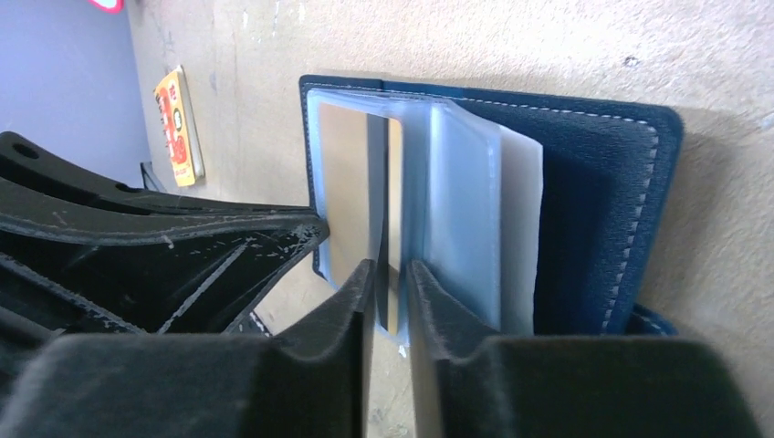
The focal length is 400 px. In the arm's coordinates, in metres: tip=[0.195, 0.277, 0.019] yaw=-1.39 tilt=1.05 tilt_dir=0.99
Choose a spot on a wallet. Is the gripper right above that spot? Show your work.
Wallet: pixel (611, 141)
Where the gripper would land: (390, 265)
Offset right in the image ≈ 0.071 m
Offset up in the image ≈ 0.048 m
Image right, in the arm's axes = (cos(yaw), sin(yaw)) = (cos(-1.39), sin(-1.39)) = (0.180, -0.984)
Image up, in the arm's axes = (-sin(yaw), cos(yaw)) = (0.984, 0.180)
Move = offset right × image right + offset up × image up = 0.071 × (0.180, -0.984) + 0.048 × (0.984, 0.180) = (0.060, -0.061) m
New position = tip + move = (0.195, 0.277) + (0.060, -0.061) = (0.255, 0.216) m
Length of the move = √(0.060² + (-0.061)²) = 0.086 m
Lined up (within 0.02 m)? 0.086 ≥ 0.02, so no
